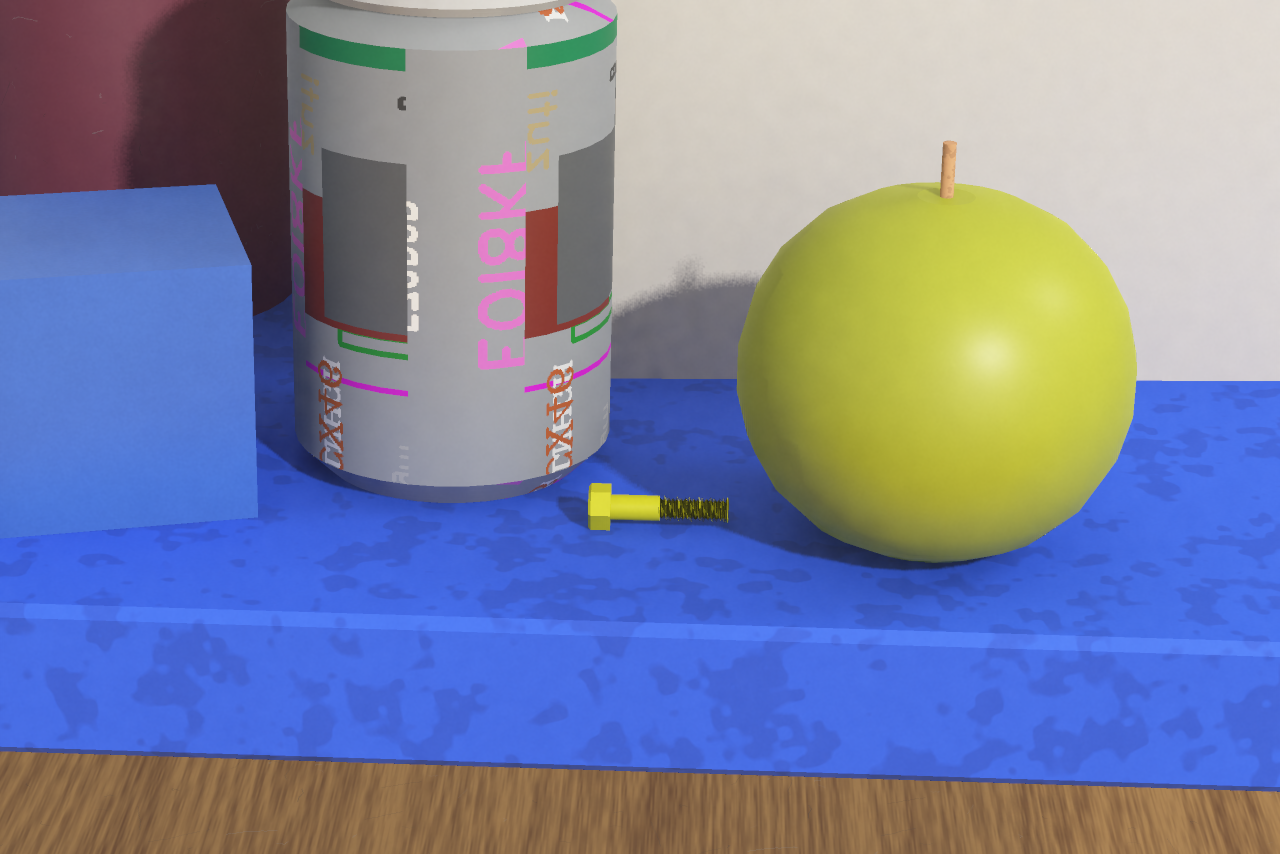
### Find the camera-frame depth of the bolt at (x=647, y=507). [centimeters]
57.9

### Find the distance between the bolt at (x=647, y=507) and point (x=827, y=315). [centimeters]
6.2

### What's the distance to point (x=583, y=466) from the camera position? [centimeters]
61.1

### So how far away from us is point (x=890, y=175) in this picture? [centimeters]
64.3

